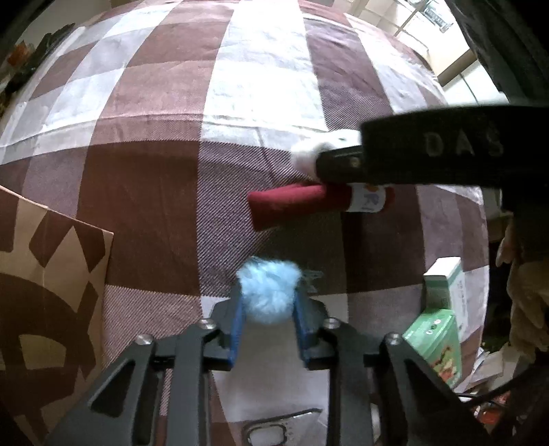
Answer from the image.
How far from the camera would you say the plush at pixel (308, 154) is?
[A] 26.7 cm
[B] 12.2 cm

[B] 12.2 cm

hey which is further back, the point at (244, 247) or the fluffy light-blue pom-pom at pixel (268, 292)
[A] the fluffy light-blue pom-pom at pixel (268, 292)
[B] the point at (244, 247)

[B] the point at (244, 247)

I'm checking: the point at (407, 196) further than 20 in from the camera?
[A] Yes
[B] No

[B] No

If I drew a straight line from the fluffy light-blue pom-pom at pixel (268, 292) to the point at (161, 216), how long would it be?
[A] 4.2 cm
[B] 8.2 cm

[B] 8.2 cm

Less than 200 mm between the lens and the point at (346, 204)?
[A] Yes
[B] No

[A] Yes

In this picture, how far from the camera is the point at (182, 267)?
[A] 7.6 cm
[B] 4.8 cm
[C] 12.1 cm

[C] 12.1 cm

